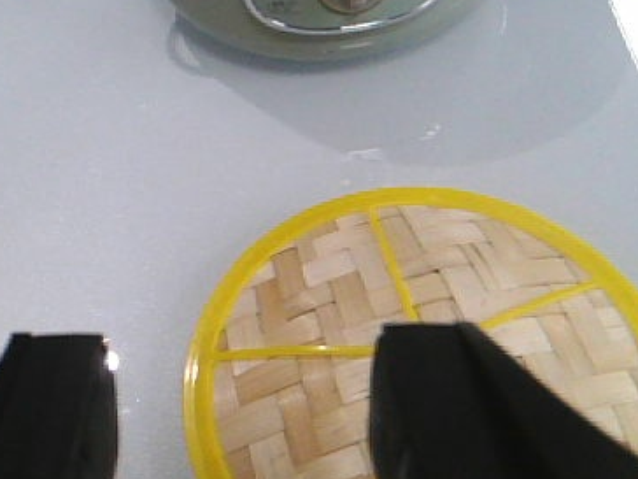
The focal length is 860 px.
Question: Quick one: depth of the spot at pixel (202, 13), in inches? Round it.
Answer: It's about 21 inches away.

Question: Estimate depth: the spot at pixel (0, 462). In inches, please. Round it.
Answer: Approximately 3 inches.

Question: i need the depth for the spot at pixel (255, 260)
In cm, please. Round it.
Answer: The depth is 45 centimetres.

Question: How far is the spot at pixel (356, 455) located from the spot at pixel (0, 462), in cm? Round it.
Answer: That's roughly 30 centimetres.

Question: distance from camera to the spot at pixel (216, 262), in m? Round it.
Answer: The camera is 0.47 metres from the spot at pixel (216, 262).

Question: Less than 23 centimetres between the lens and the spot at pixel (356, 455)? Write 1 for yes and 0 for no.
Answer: 0

